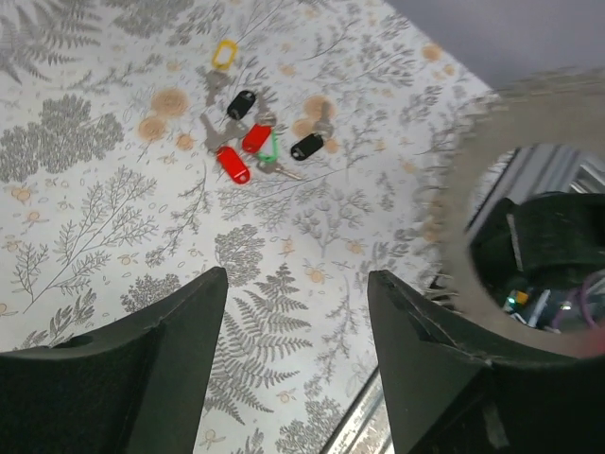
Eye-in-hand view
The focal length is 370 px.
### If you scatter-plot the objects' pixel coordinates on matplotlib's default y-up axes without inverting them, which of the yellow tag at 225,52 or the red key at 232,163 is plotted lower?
the yellow tag

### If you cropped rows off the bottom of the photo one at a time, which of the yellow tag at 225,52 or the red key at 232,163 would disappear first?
the red key

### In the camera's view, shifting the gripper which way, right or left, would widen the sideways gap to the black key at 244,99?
right

